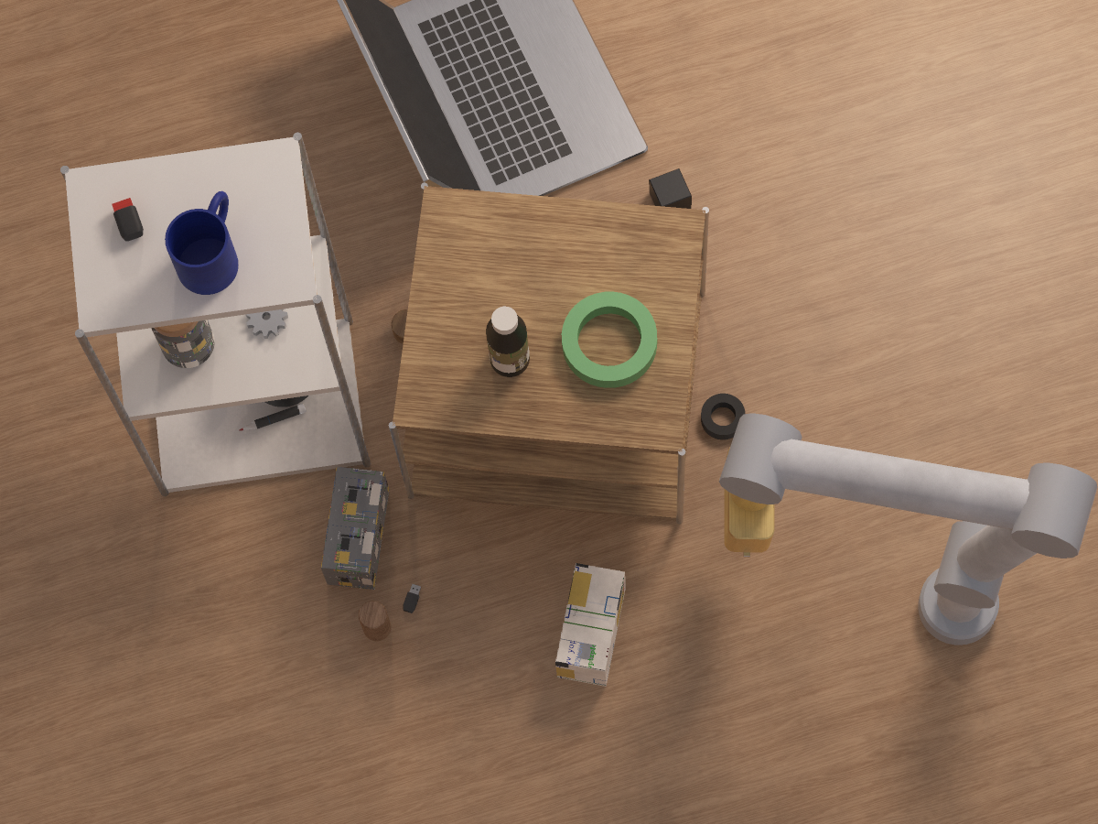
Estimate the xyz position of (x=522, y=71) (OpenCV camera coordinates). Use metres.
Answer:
(-0.035, -0.457, 3.765)

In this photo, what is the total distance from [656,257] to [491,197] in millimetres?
216

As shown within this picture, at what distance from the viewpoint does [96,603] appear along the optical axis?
3551mm

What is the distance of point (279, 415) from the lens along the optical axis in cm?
360.0

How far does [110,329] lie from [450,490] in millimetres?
652

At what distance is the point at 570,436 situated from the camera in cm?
331.4

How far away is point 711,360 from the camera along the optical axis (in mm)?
3632

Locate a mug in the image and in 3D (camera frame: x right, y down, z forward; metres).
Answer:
[203,248], at (-0.380, -0.180, 3.084)

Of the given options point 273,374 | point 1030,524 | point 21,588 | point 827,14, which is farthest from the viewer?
point 827,14

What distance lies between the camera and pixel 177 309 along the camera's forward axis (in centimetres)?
306.5

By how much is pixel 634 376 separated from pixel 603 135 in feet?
1.726

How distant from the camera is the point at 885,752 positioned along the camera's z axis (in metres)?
3.453

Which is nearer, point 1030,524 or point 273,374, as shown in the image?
point 1030,524

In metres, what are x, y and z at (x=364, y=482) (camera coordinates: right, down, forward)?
(-0.231, 0.088, 3.513)

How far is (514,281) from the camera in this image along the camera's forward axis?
3.382 m

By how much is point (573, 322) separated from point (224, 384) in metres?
0.421

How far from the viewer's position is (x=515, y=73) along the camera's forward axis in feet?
12.351

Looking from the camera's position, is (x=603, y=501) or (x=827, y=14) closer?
(x=603, y=501)
